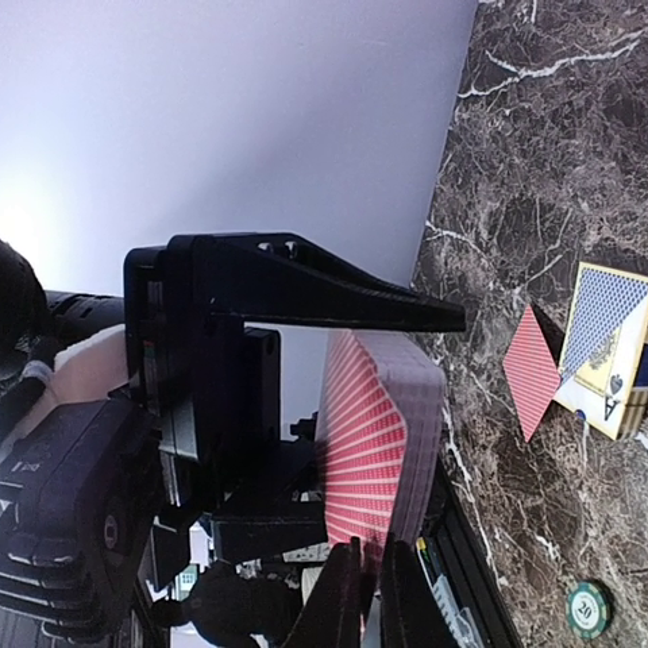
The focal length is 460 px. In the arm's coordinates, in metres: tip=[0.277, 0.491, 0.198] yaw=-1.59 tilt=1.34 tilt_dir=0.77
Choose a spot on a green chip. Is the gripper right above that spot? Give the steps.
Green chip: at (587, 601)
Spot straight below the gripper: (371, 559)
Offset right in the image ≈ -0.123 m, after correcting for the viewing angle (in raw pixels, the point is right of the landing spot)
Offset up in the image ≈ -0.075 m
Image right, in the arm's axes = (cos(yaw), sin(yaw)) = (cos(-1.59), sin(-1.59)) = (-0.019, -1.000)
Image up, in the arm's axes = (-sin(yaw), cos(yaw)) = (1.000, -0.019)
Move = offset right * image right + offset up * image up = -0.123 * (-0.019, -1.000) + (-0.075) * (1.000, -0.019) = (-0.073, 0.124) m
New position = tip + move = (0.277, 0.491) + (-0.073, 0.124) = (0.204, 0.615) m
Length of the move = sqrt((-0.073)^2 + 0.124^2) = 0.144 m
Lined up (within 0.02 m)? 0.144 >= 0.02, so no
